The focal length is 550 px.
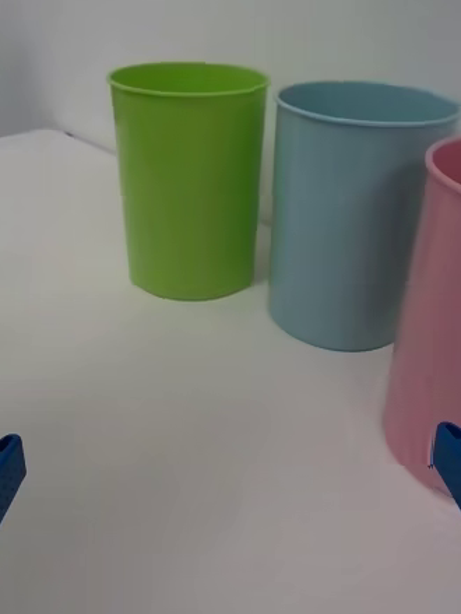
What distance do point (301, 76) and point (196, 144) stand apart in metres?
0.228

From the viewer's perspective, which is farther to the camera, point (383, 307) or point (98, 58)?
point (98, 58)

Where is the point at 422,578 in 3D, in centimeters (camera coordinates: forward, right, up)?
(34.5, 12.0, -16.9)

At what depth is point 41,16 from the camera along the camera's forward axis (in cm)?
101.4

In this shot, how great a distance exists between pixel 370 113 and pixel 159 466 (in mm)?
391

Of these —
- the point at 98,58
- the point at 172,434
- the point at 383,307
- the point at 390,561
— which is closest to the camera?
the point at 390,561

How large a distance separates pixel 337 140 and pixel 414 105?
0.493 feet

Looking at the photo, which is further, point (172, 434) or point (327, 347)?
point (327, 347)

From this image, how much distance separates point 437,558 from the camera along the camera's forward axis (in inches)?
14.04

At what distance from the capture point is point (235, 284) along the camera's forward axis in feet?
2.020

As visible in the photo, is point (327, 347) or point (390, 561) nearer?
point (390, 561)

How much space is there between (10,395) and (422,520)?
13.43 inches

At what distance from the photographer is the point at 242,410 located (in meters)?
0.466

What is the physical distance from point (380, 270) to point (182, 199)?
201mm

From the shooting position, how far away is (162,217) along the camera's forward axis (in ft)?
1.817

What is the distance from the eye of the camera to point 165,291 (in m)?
0.602

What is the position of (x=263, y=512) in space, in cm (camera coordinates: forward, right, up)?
(38.3, 2.3, -14.1)

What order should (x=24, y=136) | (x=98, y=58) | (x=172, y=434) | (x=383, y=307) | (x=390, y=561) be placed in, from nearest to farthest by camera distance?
1. (x=390, y=561)
2. (x=172, y=434)
3. (x=383, y=307)
4. (x=98, y=58)
5. (x=24, y=136)

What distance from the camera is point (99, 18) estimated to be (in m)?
0.888

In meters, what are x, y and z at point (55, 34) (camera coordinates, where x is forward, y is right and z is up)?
(1.001, -0.328, 0.510)

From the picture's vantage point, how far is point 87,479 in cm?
40.1

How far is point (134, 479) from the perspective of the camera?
0.402m

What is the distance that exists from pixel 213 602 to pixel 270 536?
0.058 meters
